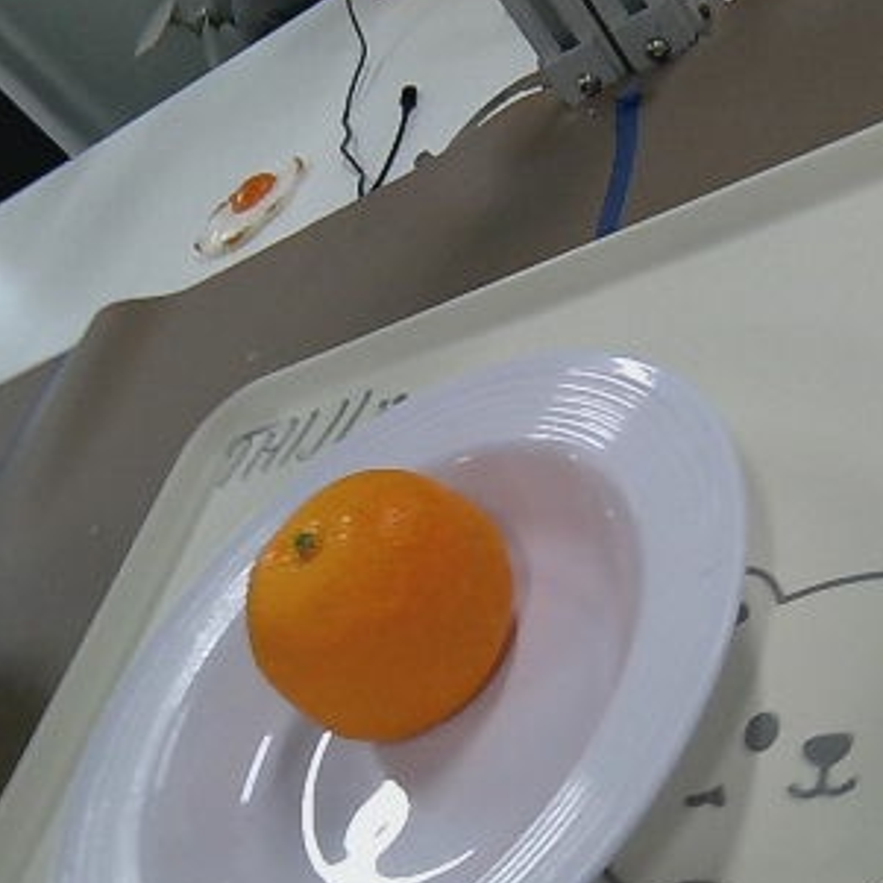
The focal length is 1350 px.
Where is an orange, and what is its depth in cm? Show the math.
Location: (376, 602)
Opposite edges: (288, 699), (479, 508)
Size in the image = √((479 − 288)² + (699 − 508)²) = 270 px
Real size ≈ 7.4 cm
Depth = focal length × real size ÷ size in the image = 1350 × 7.4 ÷ 270 = 37.0 cm
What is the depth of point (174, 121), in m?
1.38
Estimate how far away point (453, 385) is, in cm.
44.6
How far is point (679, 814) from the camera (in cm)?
31.2
